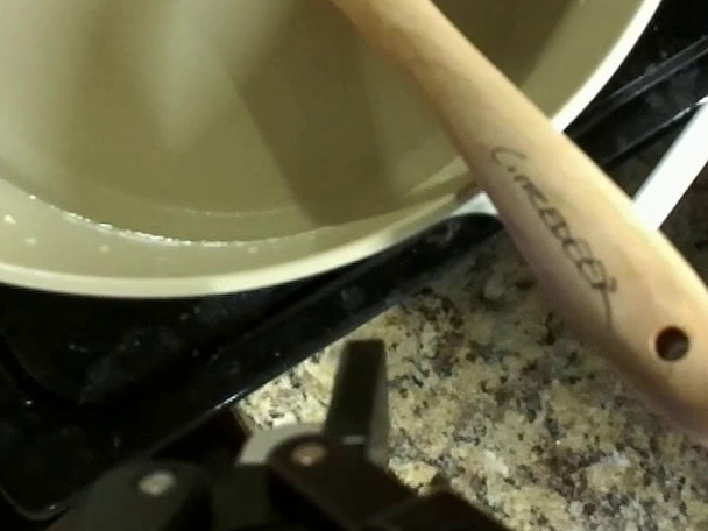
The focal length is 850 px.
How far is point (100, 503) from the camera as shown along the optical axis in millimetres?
107

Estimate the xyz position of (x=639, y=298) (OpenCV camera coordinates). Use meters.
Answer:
(0.048, 0.006, 0.139)

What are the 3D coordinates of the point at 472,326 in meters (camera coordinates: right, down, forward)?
(0.049, 0.025, 0.352)

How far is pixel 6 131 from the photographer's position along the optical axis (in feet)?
0.898

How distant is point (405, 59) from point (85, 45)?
0.141 m

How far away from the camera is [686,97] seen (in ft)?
0.921

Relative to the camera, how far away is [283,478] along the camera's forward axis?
4.38 inches

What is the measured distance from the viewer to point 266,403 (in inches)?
13.82

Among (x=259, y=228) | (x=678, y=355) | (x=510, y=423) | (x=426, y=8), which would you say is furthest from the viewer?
(x=510, y=423)

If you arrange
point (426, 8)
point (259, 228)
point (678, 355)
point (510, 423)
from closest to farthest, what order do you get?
point (678, 355) < point (426, 8) < point (259, 228) < point (510, 423)

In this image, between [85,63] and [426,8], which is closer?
[426,8]

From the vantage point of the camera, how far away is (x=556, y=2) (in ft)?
0.807

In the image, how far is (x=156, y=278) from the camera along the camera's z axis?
0.611 feet

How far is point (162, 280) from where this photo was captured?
0.610 feet

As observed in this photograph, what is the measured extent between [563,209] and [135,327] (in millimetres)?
191

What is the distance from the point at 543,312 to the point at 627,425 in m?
0.061

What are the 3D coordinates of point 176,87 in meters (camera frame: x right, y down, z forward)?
(-0.055, -0.056, 0.283)

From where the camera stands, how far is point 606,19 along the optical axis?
0.633 feet

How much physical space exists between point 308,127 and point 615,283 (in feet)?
0.514

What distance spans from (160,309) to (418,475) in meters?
0.130

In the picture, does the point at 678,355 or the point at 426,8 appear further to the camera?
the point at 426,8

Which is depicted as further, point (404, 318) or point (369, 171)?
point (404, 318)
